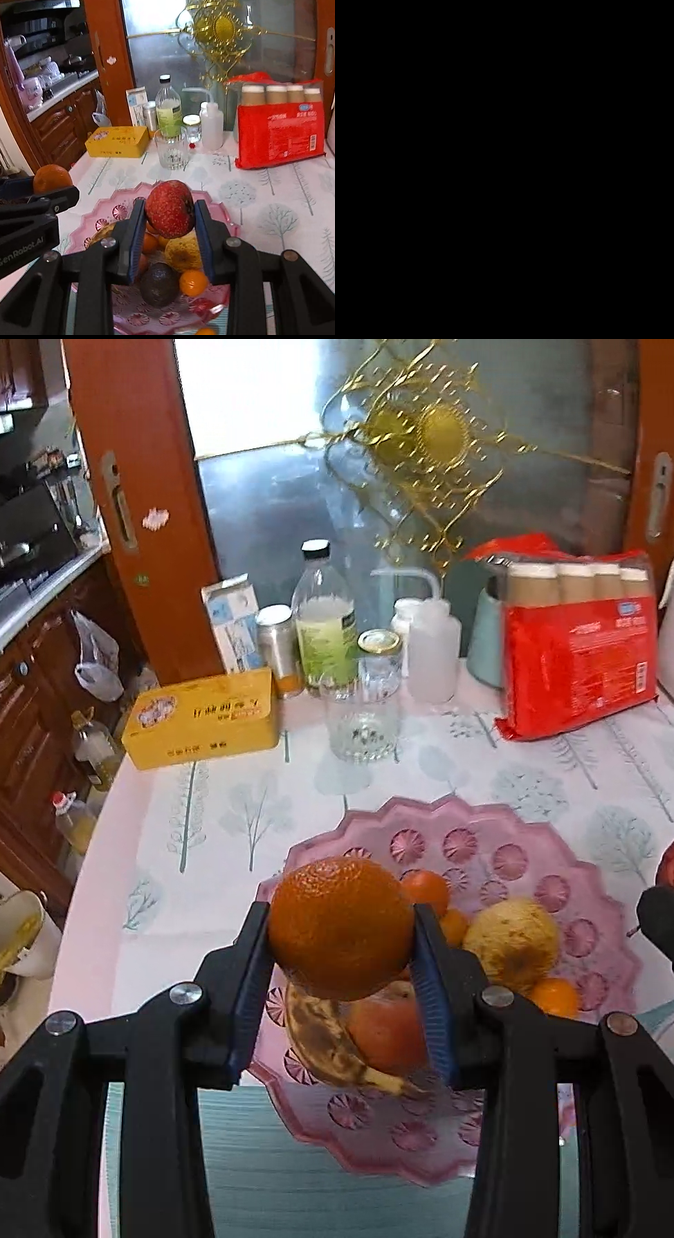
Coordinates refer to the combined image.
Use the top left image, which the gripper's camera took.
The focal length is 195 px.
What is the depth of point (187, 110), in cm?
63.5
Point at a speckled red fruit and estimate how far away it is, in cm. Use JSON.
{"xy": [169, 210], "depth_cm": 10.2}
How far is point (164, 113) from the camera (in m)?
0.539
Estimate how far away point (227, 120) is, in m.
0.625
